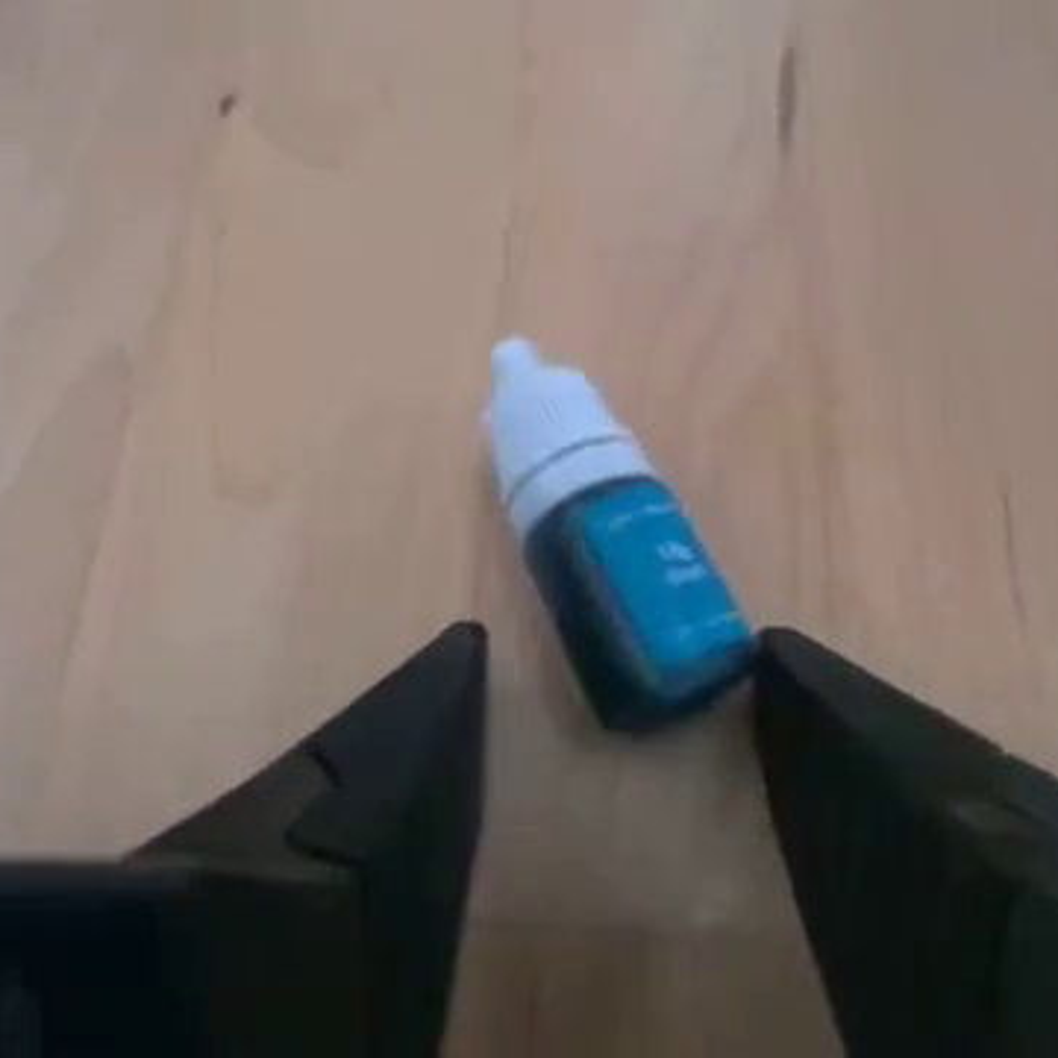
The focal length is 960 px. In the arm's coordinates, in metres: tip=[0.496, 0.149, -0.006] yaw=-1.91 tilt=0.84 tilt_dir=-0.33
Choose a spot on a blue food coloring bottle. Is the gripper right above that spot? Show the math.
Blue food coloring bottle: at (609, 574)
Going straight down, the gripper lands at: (628, 693)
Error right in the picture ≈ -0.004 m
Error up in the picture ≈ 0.005 m
Picture right, in the arm's axes = (cos(yaw), sin(yaw)) = (cos(-1.91), sin(-1.91)) = (-0.333, -0.943)
Picture up, in the arm's axes = (-sin(yaw), cos(yaw)) = (0.943, -0.333)
Move = error right × picture right + error up × picture up = -0.004 × (-0.333, -0.943) + 0.005 × (0.943, -0.333) = (0.006, 0.002) m
New position = tip + move = (0.496, 0.149) + (0.006, 0.002) = (0.502, 0.151) m
Distance to move = √(0.006² + 0.002²) = 0.006 m
Lined up (within 0.02 m)? 0.006 < 0.02, so yes
